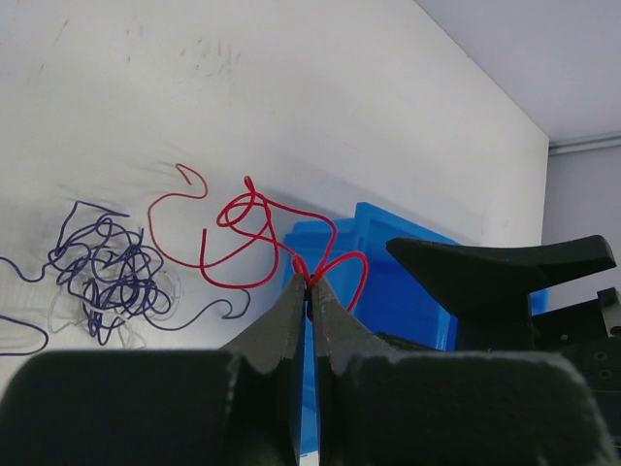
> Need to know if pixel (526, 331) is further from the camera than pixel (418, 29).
No.
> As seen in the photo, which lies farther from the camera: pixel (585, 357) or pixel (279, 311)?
Pixel (585, 357).
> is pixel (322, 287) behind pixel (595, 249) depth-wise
No.
